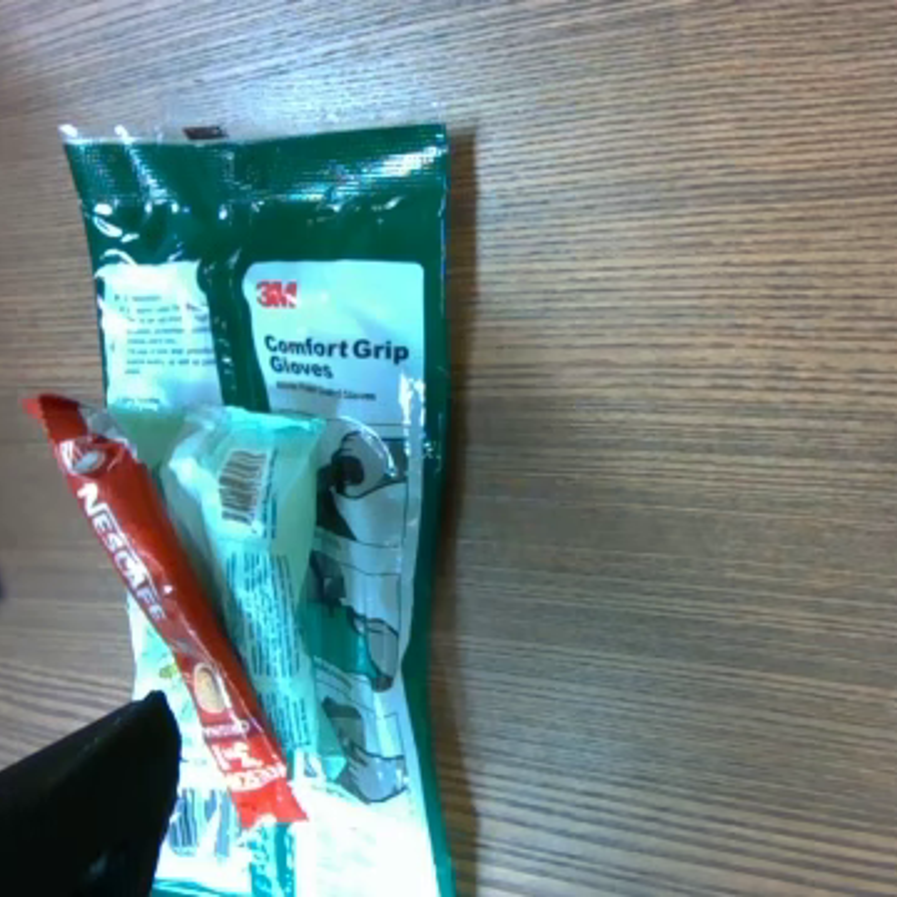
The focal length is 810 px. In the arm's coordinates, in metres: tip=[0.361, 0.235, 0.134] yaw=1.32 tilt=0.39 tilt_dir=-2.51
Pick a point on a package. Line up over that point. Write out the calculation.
Package: at (262, 237)
Going straight down, the gripper lands at: (726, 483)
Gap right in the picture ≈ -0.144 m
Gap up in the picture ≈ 0.070 m
Picture right, in the arm's axes = (cos(yaw), sin(yaw)) = (cos(1.32), sin(1.32)) = (0.248, 0.969)
Picture up, in the arm's axes = (-sin(yaw), cos(yaw)) = (-0.969, 0.248)
Move = gap right × picture right + gap up × picture up = -0.144 × (0.248, 0.969) + 0.070 × (-0.969, 0.248) = (-0.104, -0.122) m
Target = tip + move = (0.361, 0.235) + (-0.104, -0.122) = (0.257, 0.113) m
Distance to move = √((-0.104)² + (-0.122)²) = 0.160 m
Already lined up (within 0.02 m)? 0.160 ≥ 0.02, so no
